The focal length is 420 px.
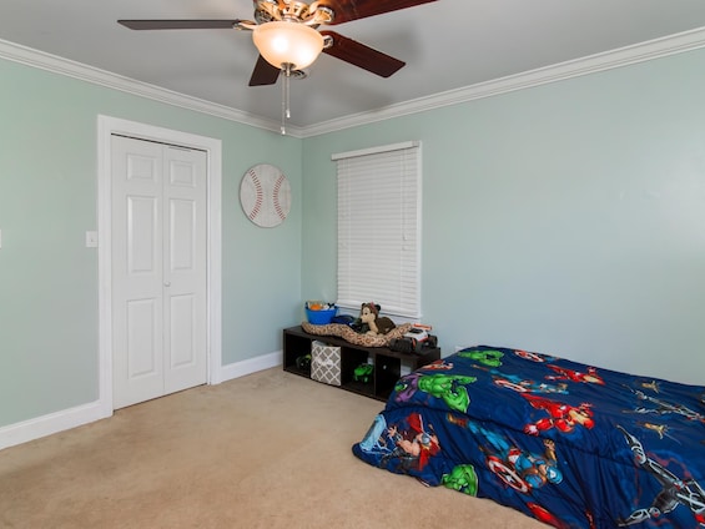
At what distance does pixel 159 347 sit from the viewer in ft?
11.1

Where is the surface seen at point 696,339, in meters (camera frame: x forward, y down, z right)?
(2.45, 0.44, 2.02)

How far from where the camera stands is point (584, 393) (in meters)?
2.22

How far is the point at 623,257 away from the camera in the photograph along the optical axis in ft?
8.72

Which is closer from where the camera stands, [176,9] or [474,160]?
[176,9]

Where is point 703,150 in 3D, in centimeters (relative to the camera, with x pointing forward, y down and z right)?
(241, -66, 202)

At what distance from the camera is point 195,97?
3418 millimetres

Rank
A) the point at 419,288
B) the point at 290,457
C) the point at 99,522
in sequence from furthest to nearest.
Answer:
1. the point at 419,288
2. the point at 290,457
3. the point at 99,522

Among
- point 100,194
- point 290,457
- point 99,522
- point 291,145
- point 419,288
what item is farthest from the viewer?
point 291,145

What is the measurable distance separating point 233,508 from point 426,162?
9.13ft

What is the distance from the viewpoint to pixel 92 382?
297cm

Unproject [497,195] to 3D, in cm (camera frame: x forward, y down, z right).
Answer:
(315, -52, 109)

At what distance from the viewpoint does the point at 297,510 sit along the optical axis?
198 centimetres

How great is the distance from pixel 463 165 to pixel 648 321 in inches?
64.9

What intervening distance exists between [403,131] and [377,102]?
33 centimetres

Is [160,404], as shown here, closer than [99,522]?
No

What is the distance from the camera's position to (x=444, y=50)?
8.47 feet

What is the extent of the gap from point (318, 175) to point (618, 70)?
2634 mm

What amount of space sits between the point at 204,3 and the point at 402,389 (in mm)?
2309

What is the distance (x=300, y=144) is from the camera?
4.42 m

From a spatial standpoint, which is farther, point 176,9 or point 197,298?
point 197,298

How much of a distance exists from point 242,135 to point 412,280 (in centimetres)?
206

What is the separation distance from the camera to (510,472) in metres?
2.02
